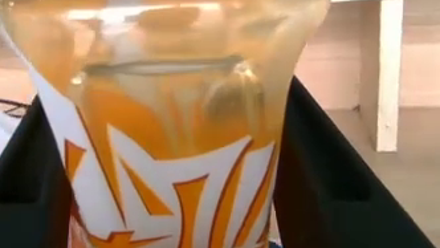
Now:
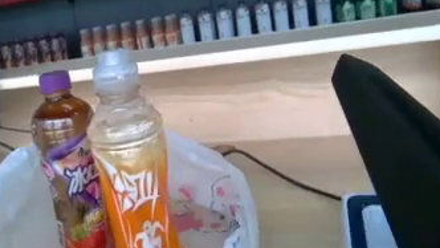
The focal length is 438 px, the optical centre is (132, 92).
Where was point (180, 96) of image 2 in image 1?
hidden
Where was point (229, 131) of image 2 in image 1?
hidden
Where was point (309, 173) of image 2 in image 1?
hidden
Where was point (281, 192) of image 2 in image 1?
hidden
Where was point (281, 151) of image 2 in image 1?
hidden
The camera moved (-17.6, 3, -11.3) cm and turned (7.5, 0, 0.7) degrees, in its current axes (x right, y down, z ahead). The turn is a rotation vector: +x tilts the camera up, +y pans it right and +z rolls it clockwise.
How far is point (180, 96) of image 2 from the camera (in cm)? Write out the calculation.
Match in image 1: hidden, so can't triangulate
Depth by eye ~ 74.5 cm
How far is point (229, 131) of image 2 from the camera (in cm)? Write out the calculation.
Match in image 1: hidden, so can't triangulate
Depth by eye ~ 73.4 cm
